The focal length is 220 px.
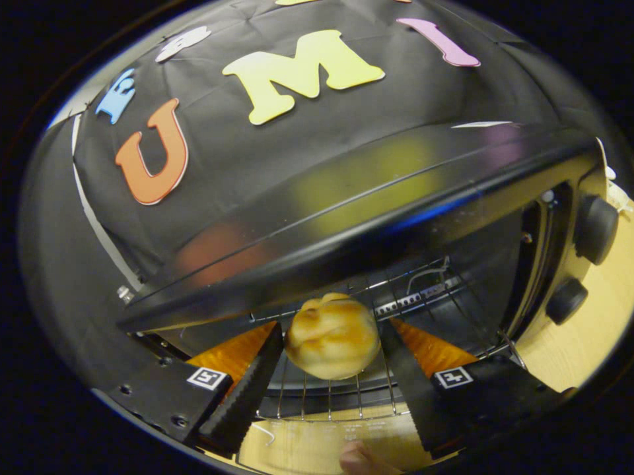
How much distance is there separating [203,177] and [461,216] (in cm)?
53.1

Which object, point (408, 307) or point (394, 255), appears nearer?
point (394, 255)

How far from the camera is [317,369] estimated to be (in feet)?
0.335

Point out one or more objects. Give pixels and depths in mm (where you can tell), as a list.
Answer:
- golden bread roll (333, 336): 108 mm
- tabletop (601, 316)
- wire rack (329, 395)
- toaster oven (369, 218): 49 mm

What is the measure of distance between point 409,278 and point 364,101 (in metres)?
0.416

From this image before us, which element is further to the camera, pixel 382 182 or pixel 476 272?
pixel 476 272

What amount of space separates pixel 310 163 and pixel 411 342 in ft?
1.331

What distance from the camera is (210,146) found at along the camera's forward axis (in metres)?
0.423

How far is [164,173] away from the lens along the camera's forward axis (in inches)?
17.44

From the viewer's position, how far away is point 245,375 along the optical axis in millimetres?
76

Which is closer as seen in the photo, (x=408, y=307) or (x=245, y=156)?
(x=408, y=307)

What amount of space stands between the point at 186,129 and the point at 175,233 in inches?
12.51

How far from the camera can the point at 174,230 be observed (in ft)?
1.615

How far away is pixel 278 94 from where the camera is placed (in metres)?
0.378

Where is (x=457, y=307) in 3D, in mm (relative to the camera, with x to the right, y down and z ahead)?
(129, 74, 160)

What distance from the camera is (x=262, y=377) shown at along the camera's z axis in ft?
0.285

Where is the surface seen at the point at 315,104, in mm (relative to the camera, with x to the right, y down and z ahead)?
(-11, -328, 381)

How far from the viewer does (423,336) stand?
0.103 m
